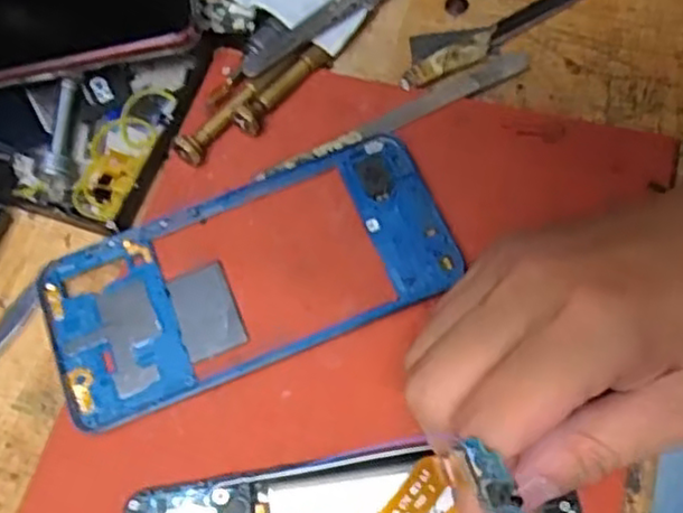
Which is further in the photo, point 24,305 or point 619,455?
point 24,305

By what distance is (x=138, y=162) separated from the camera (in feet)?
1.08

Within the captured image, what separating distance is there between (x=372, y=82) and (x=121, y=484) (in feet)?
0.64

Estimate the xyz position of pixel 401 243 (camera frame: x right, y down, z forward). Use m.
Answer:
(0.024, -0.005, 0.302)

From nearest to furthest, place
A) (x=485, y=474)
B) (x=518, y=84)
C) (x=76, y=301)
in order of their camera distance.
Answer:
(x=485, y=474) → (x=76, y=301) → (x=518, y=84)

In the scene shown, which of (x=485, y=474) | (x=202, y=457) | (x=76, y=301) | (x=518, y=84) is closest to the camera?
(x=485, y=474)

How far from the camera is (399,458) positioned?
26.3 cm

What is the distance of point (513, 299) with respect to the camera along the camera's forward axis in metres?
0.23

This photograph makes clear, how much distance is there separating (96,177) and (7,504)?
13.4cm

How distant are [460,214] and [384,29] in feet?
0.34

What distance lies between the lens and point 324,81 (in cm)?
33.6

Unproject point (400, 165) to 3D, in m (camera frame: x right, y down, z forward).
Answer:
(0.024, -0.037, 0.312)

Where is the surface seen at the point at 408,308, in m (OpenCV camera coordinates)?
(0.026, 0.020, 0.292)

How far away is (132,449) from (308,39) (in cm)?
18.6

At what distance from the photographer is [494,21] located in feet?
1.15

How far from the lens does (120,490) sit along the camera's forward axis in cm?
27.0

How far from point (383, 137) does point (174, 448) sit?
14.8 centimetres

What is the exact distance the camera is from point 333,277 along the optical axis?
0.984 ft

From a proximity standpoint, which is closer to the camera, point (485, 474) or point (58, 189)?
point (485, 474)

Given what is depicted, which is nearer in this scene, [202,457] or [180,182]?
[202,457]

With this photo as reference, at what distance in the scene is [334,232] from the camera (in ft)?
1.01

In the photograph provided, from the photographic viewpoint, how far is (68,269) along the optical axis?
306mm

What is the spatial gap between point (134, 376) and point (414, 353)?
10.9cm
